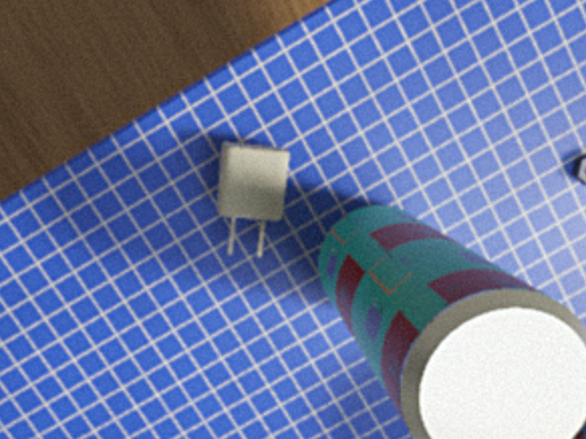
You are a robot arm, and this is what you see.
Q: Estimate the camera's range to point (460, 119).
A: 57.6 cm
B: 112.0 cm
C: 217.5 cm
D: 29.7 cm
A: D
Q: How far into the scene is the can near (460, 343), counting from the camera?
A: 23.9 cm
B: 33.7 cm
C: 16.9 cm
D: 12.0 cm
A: C
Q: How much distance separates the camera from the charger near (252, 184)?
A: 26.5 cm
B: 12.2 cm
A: A
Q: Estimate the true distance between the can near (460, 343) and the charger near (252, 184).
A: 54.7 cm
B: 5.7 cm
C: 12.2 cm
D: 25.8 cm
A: C
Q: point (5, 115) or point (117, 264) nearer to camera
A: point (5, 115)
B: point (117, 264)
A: B
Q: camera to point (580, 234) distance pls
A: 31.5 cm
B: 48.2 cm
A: A
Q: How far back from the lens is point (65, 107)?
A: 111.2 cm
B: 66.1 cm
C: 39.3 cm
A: A
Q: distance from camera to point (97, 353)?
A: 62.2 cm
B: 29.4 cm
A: B
